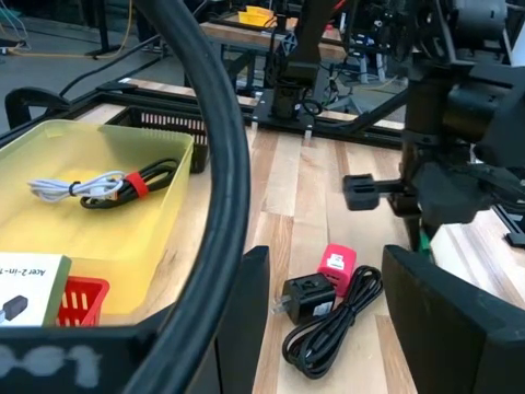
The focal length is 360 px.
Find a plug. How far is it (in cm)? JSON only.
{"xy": [308, 297], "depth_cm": 30.8}
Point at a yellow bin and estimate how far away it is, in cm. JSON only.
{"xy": [112, 240], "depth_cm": 37.2}
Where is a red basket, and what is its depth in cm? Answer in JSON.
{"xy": [84, 289], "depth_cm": 24.9}
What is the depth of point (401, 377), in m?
0.290
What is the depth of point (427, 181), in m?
0.337
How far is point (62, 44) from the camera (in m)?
3.993
